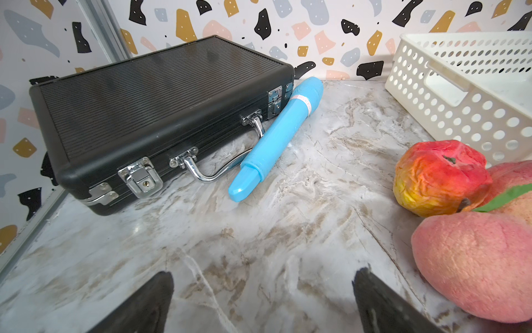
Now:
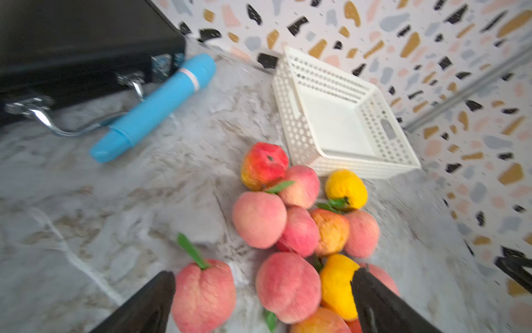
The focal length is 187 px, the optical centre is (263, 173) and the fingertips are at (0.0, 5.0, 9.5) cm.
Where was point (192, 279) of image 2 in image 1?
out of view
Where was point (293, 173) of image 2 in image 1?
[507, 176]
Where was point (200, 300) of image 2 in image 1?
out of view
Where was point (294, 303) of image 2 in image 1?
out of view
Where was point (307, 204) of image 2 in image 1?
out of view
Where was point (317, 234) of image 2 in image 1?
out of view
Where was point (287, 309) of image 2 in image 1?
out of view
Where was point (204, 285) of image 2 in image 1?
out of view
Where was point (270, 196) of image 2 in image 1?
[496, 215]
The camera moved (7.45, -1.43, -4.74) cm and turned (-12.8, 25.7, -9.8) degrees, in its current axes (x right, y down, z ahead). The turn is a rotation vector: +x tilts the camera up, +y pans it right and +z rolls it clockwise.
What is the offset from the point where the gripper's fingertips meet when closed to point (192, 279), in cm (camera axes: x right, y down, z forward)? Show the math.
Same point in image 1: out of view, so can't triangulate
Depth by eye ~ 17.6 cm
Right of the camera ~ -6.6 cm
Down from the camera ~ 9.3 cm
Offset = (right, down, depth) - fingertips = (-6.6, 9.3, 17.6) - (0.0, 5.0, 9.5) = (-6.6, 4.3, 8.1) cm
Would closing now pinch that exact spot? no
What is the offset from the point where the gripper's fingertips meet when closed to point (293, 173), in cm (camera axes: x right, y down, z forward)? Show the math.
Same point in image 1: (507, 176)
Lens distortion: small
Corrected for the turn = (507, 176) rotated by (12.8, -25.7, 9.8) degrees = (358, 162)
Parallax in x = 358 - 293 = 65 px
Pixels from centre = 358 - 263 = 95 px
Depth = (focal length * move right - pixels from centre * move ahead) / parallax = (187 * 7.45 - 95 * (-4.74)) / 65 = (1393.15 - (-450.3)) / 65 = 1843.45 / 65 = 28.4 cm
Right of the camera = (x - centre x) * depth / focal length = (293 - 263) * 28.4 / 187 = 4.6 cm
Down from the camera = (y - centre y) * depth / focal length = (173 - 173) * 28.4 / 187 = 0.0 cm
Offset = (right, down, depth) - fingertips = (4.6, 0.0, 28.4) - (0.0, 5.0, 9.5) = (4.6, -5.0, 18.9) cm
Would closing now pinch that exact spot? no
